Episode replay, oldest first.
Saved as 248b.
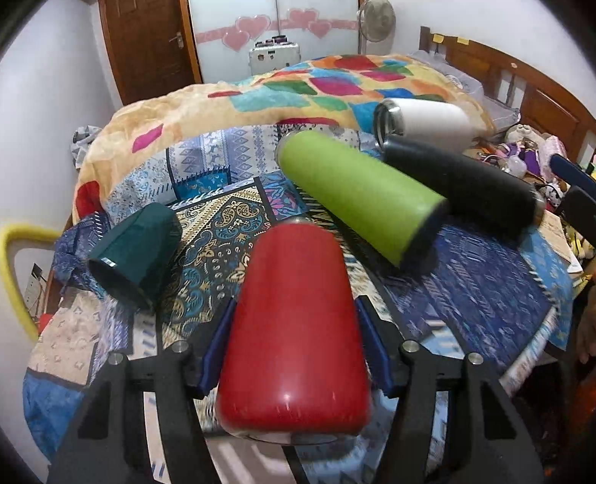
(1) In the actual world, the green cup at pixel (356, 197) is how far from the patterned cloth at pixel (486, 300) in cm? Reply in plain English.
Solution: Taking depth into account, the green cup at pixel (356, 197) and the patterned cloth at pixel (486, 300) are 14.5 centimeters apart.
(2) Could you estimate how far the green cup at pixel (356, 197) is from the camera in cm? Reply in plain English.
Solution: The green cup at pixel (356, 197) is at a depth of 16.9 centimeters.
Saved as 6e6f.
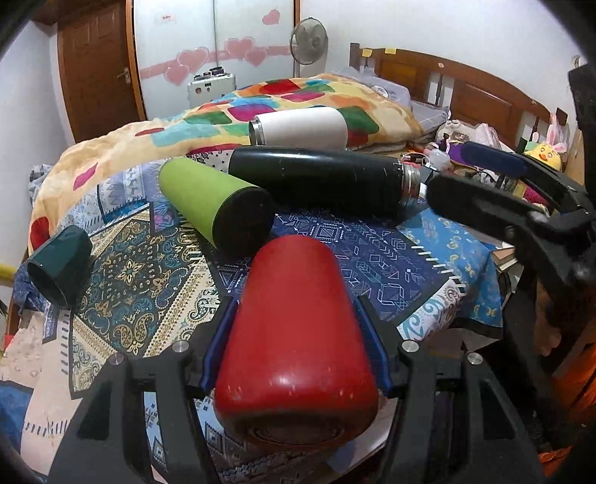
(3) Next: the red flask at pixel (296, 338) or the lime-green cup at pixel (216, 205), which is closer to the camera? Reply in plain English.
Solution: Measured from the camera, the closer of the red flask at pixel (296, 338) and the lime-green cup at pixel (216, 205) is the red flask.
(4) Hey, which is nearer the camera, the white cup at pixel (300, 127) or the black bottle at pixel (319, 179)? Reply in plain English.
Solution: Between the black bottle at pixel (319, 179) and the white cup at pixel (300, 127), the nearer to the camera turns out to be the black bottle.
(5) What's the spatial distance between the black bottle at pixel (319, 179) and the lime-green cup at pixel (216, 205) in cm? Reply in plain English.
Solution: A string stretched from the black bottle at pixel (319, 179) to the lime-green cup at pixel (216, 205) would measure 10.8 centimeters.
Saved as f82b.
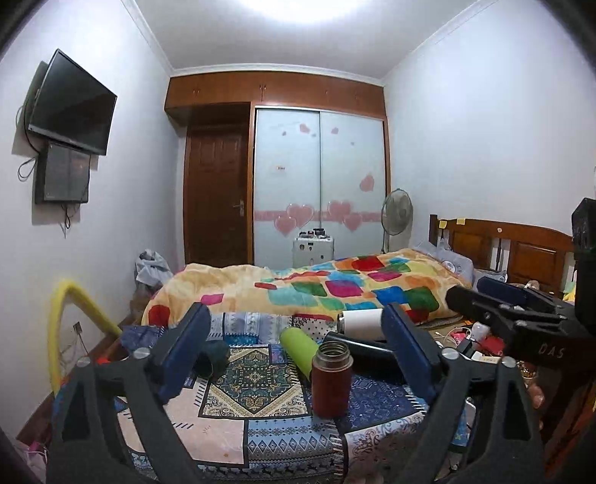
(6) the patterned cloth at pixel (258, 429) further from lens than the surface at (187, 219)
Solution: no
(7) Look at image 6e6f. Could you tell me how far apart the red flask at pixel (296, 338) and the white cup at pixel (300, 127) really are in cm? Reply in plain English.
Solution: The real-world distance between the red flask at pixel (296, 338) and the white cup at pixel (300, 127) is approximately 29.1 centimeters.
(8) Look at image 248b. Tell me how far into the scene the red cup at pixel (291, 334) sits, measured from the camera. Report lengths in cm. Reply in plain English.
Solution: The camera is separated from the red cup at pixel (291, 334) by 7.6 centimeters.
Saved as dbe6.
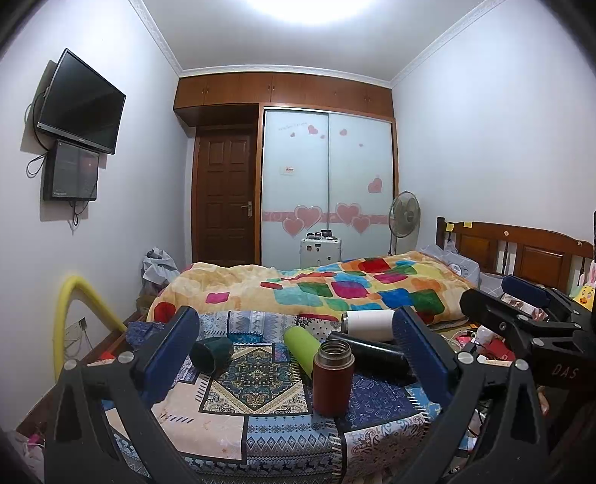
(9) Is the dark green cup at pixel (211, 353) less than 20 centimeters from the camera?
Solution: no
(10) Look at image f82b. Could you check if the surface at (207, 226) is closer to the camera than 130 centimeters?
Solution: no
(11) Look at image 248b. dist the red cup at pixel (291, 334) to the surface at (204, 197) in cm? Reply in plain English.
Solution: The distance of the red cup at pixel (291, 334) from the surface at (204, 197) is about 23.9 centimeters.
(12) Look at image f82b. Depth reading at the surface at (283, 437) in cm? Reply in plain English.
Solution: The depth of the surface at (283, 437) is 25.0 centimeters.
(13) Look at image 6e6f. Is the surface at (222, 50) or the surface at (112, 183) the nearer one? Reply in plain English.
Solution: Looking at the surface at (222, 50) and the surface at (112, 183), the camera sits closer to the surface at (112, 183).
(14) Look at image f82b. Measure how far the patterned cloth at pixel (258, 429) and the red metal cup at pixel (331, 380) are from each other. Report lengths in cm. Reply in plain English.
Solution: The segment joining the patterned cloth at pixel (258, 429) and the red metal cup at pixel (331, 380) has a length of 14.2 centimeters.
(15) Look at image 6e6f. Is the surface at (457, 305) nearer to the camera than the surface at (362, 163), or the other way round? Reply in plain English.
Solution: In the comparison between the surface at (362, 163) and the surface at (457, 305), the closer to the camera is the surface at (457, 305).
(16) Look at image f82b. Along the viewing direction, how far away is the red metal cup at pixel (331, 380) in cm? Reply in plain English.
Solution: The camera sees the red metal cup at pixel (331, 380) at a depth of 28.0 centimeters.
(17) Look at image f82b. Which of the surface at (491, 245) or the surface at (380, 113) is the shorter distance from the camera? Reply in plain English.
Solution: Of the surface at (491, 245) and the surface at (380, 113), the one in front from the camera's view is the surface at (491, 245).
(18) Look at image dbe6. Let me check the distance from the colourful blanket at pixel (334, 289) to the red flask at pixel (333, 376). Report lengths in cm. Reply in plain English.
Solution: As the crow flies, the colourful blanket at pixel (334, 289) to the red flask at pixel (333, 376) is 74.3 centimeters.
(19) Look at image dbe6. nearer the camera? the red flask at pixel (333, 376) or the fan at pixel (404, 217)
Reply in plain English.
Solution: In the depth comparison of the red flask at pixel (333, 376) and the fan at pixel (404, 217), the closer one is the red flask.
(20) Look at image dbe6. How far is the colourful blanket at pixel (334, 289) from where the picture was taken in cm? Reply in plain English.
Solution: By my estimate, the colourful blanket at pixel (334, 289) is 101.5 centimeters from the camera.
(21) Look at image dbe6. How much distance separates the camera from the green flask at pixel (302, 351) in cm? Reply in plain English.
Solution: The distance from the camera to the green flask at pixel (302, 351) is 42.8 centimeters.
